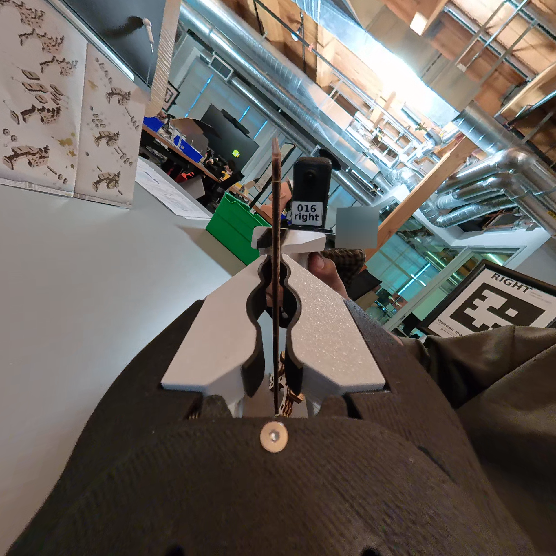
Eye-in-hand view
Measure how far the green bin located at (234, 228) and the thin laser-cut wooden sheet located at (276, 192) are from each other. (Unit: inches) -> Approx. 19.0 inches
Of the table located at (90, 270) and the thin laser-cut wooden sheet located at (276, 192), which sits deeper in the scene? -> The table
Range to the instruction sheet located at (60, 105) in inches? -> Approx. 9.4 inches
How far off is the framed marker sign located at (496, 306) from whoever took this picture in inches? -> Approx. 27.2 inches
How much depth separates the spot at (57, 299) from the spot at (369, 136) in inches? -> Approx. 164.2 inches
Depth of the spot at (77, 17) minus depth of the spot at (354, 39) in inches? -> Approx. -80.3 inches
